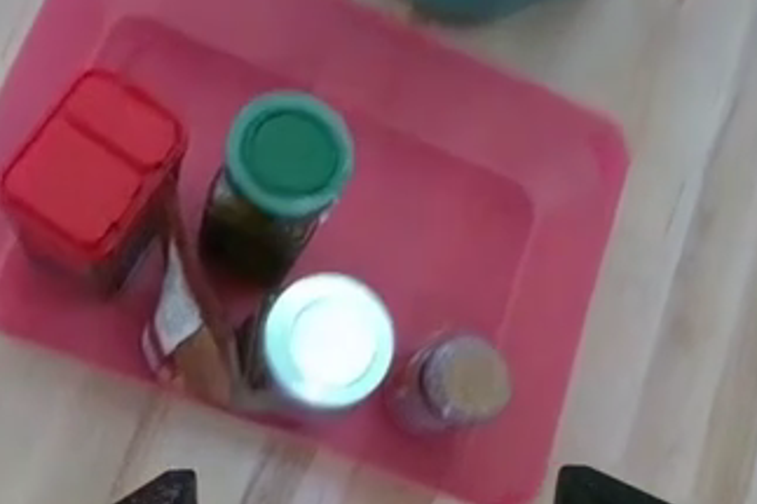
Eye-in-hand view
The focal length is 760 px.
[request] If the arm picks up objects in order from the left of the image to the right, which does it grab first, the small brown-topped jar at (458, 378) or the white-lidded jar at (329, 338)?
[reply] the white-lidded jar
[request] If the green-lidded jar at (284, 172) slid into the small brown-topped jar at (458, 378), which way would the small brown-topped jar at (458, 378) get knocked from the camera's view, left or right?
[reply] right
